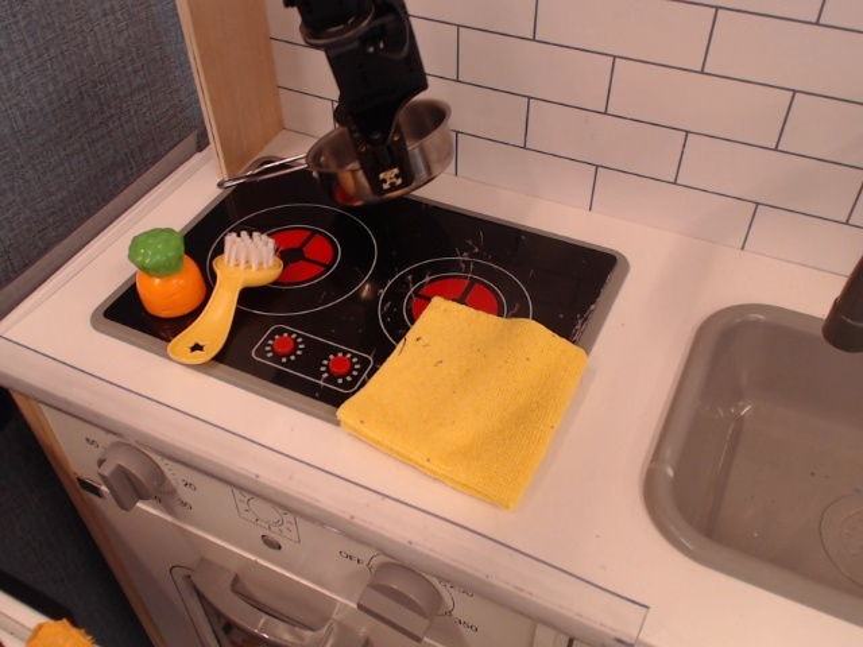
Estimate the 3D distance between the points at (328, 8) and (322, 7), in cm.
0.3
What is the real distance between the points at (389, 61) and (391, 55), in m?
0.003
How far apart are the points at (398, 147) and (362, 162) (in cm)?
2.2
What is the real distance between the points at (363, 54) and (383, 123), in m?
0.04
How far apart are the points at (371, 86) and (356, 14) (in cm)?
4.1
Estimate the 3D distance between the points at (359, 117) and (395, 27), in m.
0.05
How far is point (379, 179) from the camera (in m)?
0.49
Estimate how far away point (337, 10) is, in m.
0.41
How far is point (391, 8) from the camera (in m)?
0.42
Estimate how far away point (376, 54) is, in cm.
42.6
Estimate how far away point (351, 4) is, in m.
0.40
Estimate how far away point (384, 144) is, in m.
0.42
